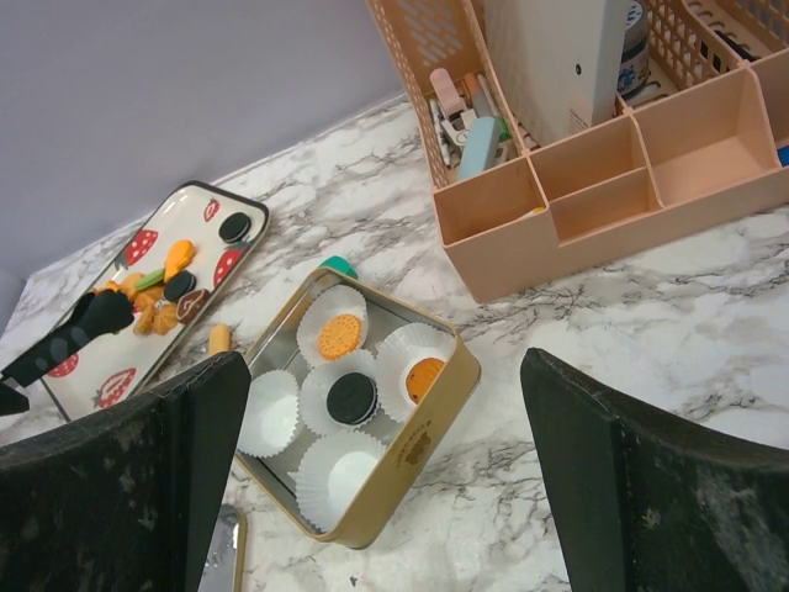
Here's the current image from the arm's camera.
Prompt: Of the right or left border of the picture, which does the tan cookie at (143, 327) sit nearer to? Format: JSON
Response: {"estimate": "left"}

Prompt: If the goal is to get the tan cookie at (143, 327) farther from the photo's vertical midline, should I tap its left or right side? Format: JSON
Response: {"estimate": "right"}

